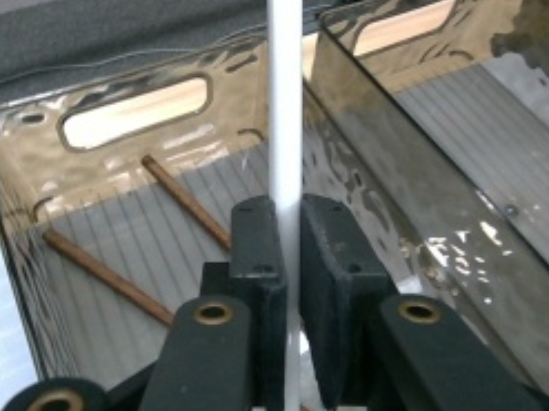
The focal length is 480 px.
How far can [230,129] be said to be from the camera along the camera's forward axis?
11.94 inches

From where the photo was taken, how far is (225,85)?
271 mm

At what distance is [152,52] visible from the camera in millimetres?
1300

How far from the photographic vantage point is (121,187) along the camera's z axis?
0.28 meters

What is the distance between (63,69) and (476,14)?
3.776 feet

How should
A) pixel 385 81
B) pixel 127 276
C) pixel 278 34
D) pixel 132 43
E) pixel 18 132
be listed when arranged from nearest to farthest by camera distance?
pixel 278 34
pixel 18 132
pixel 127 276
pixel 385 81
pixel 132 43

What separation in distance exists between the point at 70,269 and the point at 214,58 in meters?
0.14

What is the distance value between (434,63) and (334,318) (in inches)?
12.95

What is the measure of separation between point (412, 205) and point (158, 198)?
14.2cm

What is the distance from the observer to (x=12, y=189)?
0.786ft

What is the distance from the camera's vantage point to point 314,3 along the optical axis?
1474 mm

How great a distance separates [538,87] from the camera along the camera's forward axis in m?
0.34

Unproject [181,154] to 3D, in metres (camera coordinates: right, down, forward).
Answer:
(-0.058, -0.032, 0.295)

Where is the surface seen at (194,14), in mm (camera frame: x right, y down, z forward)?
(-236, -560, 1396)

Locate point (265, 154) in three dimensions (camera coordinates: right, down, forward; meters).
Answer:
(-0.006, -0.032, 0.305)

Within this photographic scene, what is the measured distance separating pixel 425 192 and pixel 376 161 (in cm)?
3.7

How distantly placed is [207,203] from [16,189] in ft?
0.34

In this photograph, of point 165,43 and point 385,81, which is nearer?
point 385,81

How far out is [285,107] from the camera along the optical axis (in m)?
0.09

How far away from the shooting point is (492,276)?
8.90 inches

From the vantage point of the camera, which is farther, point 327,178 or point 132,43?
point 132,43

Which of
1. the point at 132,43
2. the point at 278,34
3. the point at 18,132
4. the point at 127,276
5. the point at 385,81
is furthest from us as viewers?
the point at 132,43

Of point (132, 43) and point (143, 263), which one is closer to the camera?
point (143, 263)
